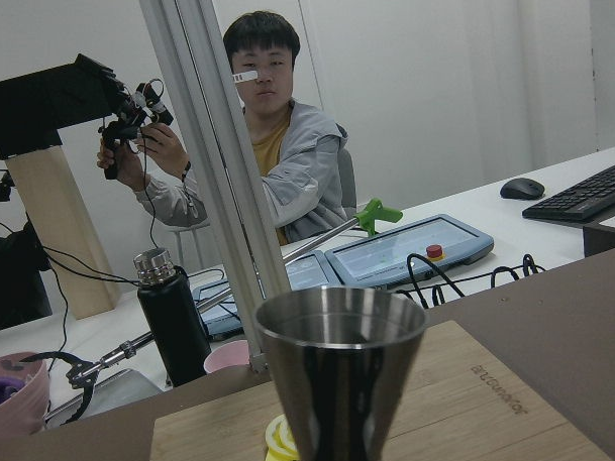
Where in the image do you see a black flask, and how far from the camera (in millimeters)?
(170, 315), 648 millimeters

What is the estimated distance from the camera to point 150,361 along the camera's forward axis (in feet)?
2.583

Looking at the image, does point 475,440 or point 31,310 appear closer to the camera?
point 475,440

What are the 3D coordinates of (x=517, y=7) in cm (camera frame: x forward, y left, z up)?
(213.2, -94.6, 100.6)

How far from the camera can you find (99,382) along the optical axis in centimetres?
73.0

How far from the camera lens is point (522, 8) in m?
2.119

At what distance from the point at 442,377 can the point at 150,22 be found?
0.415 m

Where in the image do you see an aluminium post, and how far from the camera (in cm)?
[221,163], 45.8 cm

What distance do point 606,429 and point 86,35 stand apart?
237.0 cm

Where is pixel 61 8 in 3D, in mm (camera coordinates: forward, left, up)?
(2059, 1084, 978)

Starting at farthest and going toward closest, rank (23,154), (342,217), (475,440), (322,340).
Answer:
(342,217)
(23,154)
(475,440)
(322,340)

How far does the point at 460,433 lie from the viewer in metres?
0.361

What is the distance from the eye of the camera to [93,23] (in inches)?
82.74

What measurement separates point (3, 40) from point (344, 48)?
1.555m

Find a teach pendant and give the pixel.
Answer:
(403, 254)

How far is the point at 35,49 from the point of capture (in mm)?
2077

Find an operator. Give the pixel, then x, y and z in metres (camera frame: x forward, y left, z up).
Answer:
(272,144), at (1.309, 0.098, 0.239)

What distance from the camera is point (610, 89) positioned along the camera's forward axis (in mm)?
1827

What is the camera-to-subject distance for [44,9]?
2.047m

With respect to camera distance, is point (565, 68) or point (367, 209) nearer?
point (367, 209)

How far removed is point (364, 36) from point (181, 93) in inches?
84.65
